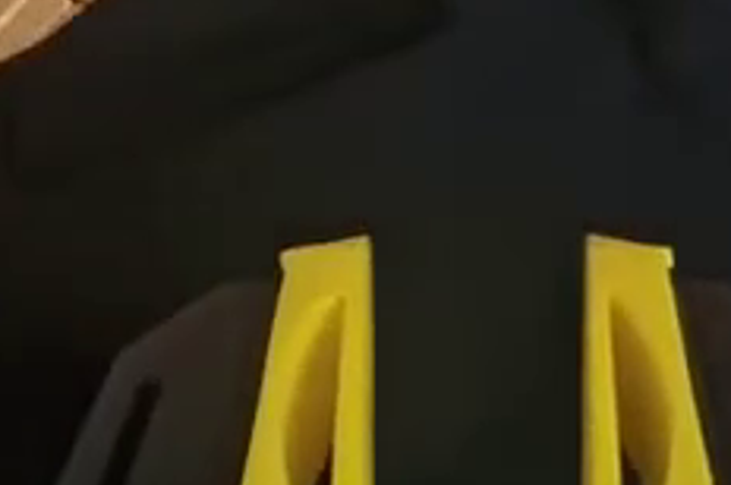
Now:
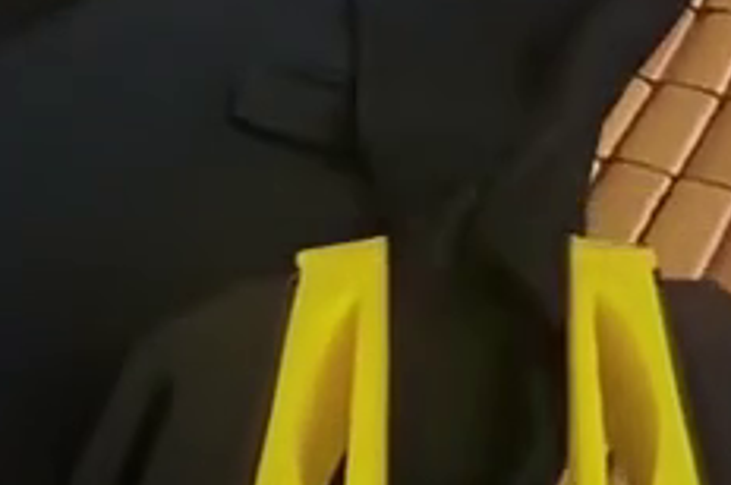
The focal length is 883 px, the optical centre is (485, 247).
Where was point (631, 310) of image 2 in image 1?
moved
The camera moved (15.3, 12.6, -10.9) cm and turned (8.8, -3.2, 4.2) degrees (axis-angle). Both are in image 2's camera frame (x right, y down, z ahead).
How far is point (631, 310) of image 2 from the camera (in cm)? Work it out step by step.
Match in image 1: it moved, so can't triangulate
Depth by eye ≈ 10.2 cm
